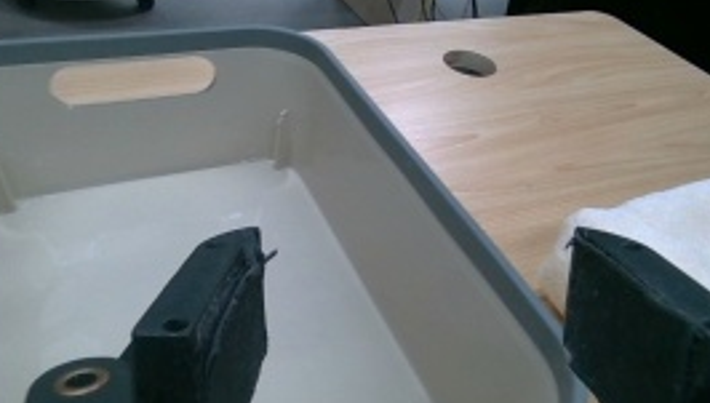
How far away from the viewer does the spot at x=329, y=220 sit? about 0.333 metres
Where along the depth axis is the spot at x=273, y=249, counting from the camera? about 0.315 metres
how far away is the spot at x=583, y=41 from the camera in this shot about 0.605 metres
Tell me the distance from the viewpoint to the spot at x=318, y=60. about 0.319 metres
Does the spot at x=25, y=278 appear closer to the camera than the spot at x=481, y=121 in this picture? yes
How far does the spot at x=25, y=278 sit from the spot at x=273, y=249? about 0.123 metres
